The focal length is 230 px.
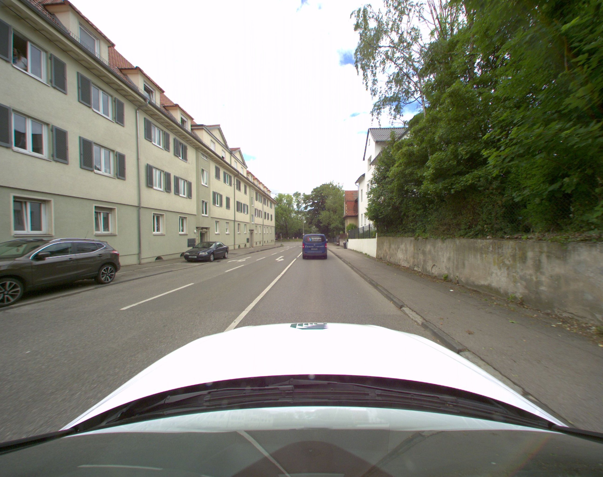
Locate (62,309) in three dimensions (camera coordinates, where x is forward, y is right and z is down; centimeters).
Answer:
(544, -586, 171)

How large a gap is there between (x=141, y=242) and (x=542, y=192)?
17.4 m

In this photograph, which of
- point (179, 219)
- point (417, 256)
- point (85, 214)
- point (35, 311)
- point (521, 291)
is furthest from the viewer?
point (179, 219)

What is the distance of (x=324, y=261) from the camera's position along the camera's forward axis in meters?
14.8

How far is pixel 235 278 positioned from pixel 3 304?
18.4 feet

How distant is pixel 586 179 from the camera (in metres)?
4.42

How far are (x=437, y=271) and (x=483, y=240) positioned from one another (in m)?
2.46

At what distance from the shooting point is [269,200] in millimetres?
51505

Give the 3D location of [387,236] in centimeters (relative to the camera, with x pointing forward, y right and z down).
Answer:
(1372, 496, -3)

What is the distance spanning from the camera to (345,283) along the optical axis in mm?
7794

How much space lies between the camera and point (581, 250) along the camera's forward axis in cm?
371

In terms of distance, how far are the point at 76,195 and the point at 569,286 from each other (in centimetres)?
1605

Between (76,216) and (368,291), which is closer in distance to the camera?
(368,291)

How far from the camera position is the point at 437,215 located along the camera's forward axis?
8.32m

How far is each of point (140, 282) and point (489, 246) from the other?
1156cm

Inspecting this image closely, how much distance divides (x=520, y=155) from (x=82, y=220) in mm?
15410

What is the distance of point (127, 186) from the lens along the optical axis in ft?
41.6

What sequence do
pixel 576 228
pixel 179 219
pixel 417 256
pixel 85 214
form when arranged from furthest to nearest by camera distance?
pixel 179 219
pixel 85 214
pixel 417 256
pixel 576 228

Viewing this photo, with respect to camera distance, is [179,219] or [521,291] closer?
[521,291]

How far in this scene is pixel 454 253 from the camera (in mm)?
7113

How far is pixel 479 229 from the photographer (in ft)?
20.7

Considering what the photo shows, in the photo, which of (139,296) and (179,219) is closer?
(139,296)

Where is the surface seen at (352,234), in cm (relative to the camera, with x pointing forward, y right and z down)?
(2808, 581, -35)
